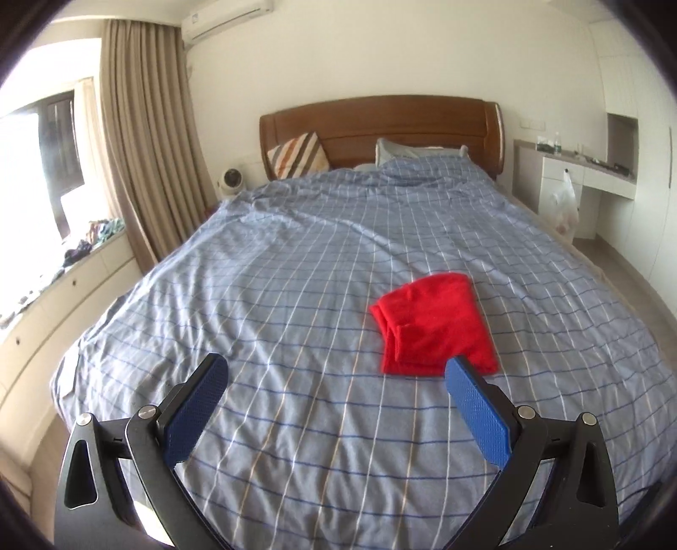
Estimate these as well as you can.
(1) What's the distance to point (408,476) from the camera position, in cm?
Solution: 23.5
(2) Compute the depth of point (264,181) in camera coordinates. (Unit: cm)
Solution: 200.4
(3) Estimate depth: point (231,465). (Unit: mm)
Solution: 263
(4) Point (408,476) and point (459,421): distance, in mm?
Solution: 100
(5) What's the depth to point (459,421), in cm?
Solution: 28.1
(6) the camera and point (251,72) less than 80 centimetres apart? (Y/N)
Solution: N
